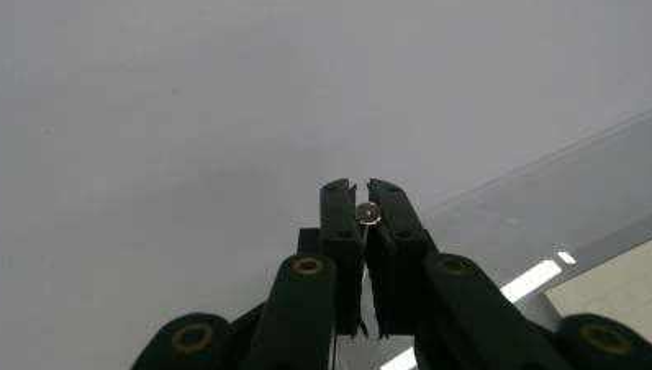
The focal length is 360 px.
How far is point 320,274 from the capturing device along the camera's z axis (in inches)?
2.74

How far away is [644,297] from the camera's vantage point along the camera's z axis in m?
0.150

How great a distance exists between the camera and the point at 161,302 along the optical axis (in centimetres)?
13.2

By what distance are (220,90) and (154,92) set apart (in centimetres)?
3.0

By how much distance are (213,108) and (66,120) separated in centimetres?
6.4

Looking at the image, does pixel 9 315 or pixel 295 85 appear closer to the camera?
pixel 9 315

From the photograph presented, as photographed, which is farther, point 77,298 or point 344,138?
point 344,138

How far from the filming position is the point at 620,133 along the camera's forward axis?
0.589 ft

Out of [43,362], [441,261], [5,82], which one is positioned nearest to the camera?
[441,261]

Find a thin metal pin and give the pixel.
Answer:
(367, 212)

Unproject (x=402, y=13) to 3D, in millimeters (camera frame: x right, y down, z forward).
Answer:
(41, -93, 194)

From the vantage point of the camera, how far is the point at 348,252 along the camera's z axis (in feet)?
0.260

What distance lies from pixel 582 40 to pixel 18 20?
0.293 meters

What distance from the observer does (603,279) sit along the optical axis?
0.151m

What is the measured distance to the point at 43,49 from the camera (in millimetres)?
166

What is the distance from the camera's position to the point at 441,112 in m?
0.174

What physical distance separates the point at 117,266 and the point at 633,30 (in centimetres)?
29.3

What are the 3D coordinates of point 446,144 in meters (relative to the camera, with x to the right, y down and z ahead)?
(0.056, -0.019, 0.168)
